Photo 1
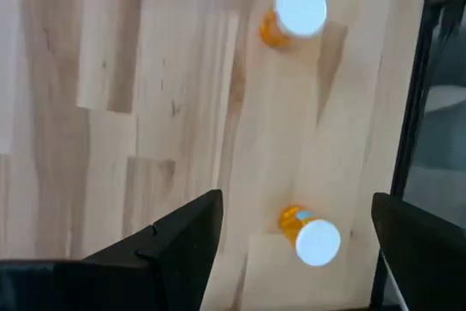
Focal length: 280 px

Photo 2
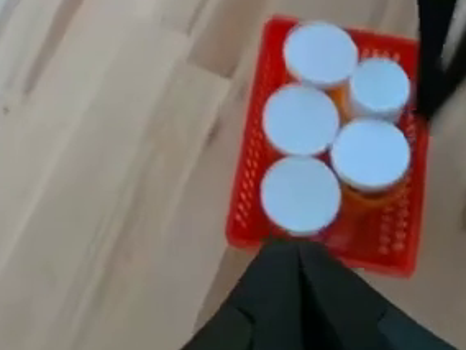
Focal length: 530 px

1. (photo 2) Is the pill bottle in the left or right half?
Right
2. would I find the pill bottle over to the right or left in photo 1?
Right
